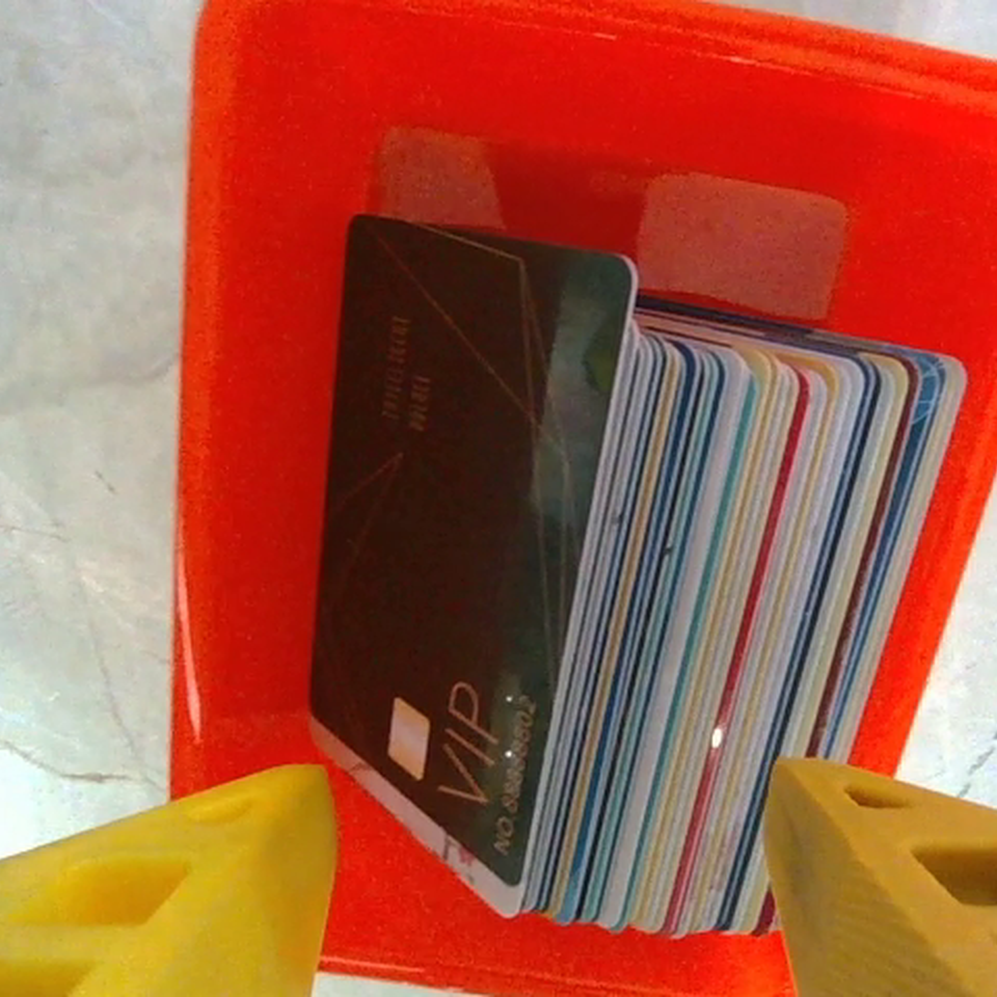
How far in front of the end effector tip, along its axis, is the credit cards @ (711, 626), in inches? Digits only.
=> 0.7
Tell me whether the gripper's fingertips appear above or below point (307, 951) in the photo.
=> above
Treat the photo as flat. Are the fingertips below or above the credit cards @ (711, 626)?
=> below
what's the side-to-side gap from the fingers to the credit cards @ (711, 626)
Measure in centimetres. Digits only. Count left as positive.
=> -2.1
